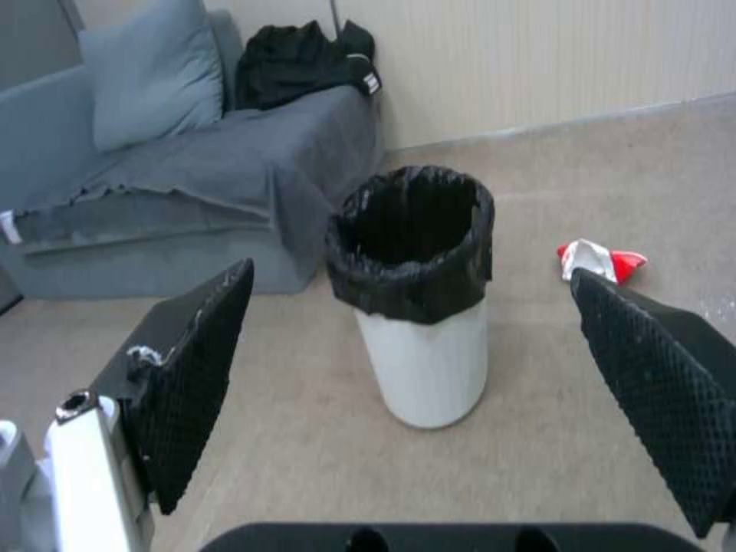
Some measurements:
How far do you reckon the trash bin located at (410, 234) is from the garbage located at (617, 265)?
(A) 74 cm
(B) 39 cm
B
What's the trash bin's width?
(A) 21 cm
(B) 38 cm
A
